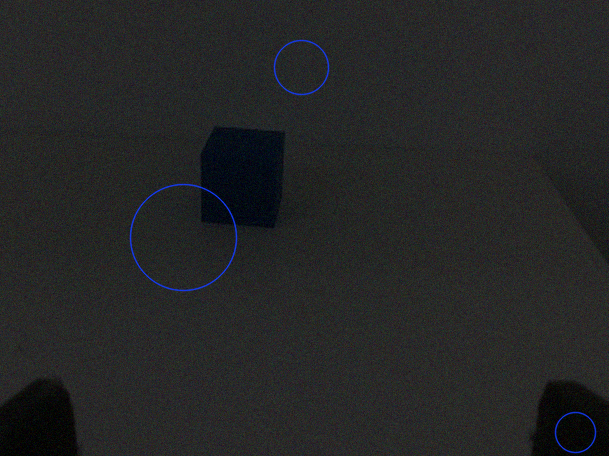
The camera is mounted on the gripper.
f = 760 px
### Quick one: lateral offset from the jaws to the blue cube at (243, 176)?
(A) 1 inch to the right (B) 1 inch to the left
B

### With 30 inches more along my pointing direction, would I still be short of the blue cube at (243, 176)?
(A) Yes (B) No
B

